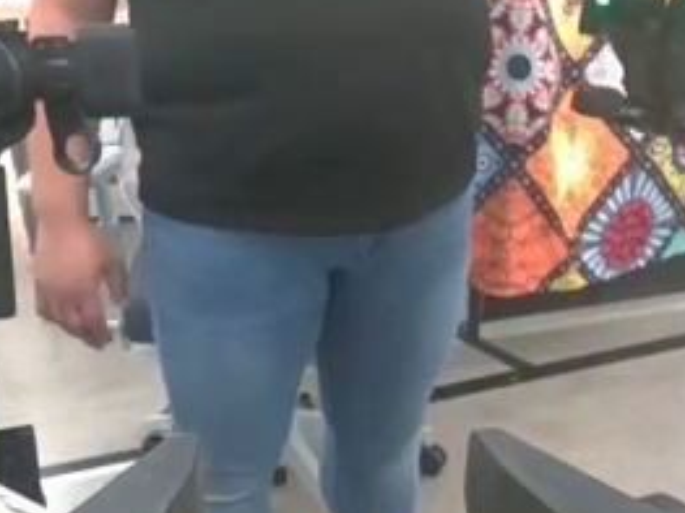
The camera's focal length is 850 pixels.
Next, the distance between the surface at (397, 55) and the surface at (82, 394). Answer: 1.50 meters
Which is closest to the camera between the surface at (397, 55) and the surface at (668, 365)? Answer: the surface at (397, 55)
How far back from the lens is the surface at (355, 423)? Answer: 1.06 meters
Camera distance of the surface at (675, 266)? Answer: 2.26 meters
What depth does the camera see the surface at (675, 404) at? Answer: 1.92 meters
